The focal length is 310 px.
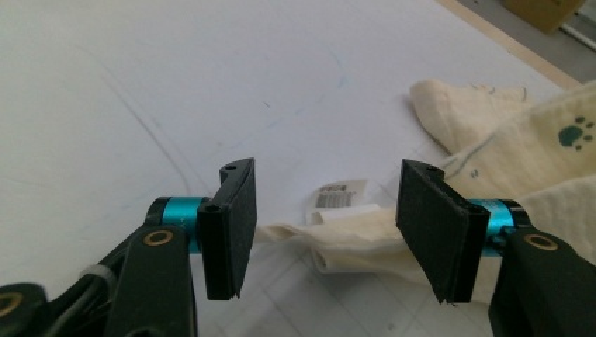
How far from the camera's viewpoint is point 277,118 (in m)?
0.165

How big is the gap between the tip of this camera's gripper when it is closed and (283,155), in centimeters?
4.5

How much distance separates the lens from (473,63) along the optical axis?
0.266 meters

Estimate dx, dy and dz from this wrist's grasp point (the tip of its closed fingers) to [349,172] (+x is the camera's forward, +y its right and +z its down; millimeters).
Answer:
(44, 17, -6)

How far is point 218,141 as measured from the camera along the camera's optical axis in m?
0.147

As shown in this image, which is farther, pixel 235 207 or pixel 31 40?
pixel 31 40

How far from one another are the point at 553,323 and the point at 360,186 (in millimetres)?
105

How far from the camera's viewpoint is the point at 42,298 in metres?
0.052

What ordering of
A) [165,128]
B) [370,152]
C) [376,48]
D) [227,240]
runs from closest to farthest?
[227,240]
[165,128]
[370,152]
[376,48]

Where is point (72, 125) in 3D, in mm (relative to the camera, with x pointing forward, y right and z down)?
(130, -97, -18)

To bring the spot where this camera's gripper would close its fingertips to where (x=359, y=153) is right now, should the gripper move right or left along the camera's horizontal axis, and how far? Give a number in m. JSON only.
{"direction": "right", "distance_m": 0.024}

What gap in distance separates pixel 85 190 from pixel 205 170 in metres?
0.046

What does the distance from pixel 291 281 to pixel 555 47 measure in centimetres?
299.3

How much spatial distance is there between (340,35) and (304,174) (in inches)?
5.36

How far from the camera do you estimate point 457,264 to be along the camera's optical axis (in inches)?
2.65

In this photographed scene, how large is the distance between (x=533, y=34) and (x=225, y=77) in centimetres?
290.7

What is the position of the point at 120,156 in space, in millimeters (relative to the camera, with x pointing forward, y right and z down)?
(128, -75, -5)

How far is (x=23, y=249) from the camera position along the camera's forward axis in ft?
0.330

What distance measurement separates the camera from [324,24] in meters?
0.235

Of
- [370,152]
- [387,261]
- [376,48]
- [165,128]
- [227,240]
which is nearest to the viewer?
[227,240]

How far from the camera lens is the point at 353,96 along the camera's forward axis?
0.194 m

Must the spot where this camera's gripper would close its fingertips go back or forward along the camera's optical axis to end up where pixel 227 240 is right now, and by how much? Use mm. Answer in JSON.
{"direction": "back", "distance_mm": 44}

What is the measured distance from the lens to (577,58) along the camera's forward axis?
87.31 inches

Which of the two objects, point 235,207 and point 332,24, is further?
point 332,24

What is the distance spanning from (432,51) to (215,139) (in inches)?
8.21

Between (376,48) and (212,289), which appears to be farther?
(376,48)

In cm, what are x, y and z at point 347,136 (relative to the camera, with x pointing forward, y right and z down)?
(17.2, 2.8, -1.8)
